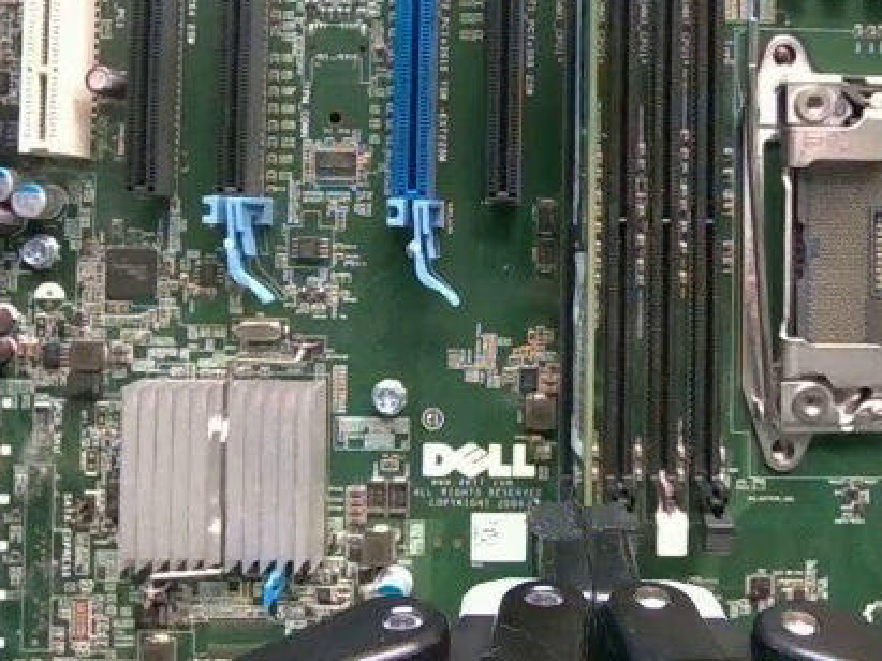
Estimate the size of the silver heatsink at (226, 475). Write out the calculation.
Physical span ≈ 4.5 cm
Endpoints: (121, 475), (325, 475)
Apparent span = 325 - 121 = 204 px
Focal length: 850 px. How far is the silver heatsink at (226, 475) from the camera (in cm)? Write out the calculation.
Distance from the camera = focal length × physical span / apparent span = 850 × 4.5 / 204 = 18.8 cm
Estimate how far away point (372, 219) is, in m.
0.203
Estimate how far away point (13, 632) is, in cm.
19.8
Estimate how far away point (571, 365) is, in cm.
20.0
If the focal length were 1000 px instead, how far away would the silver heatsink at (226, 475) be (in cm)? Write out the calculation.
Distance from the camera = focal length × physical span / apparent span = 1000 × 4.5 / 204 = 22.1 cm
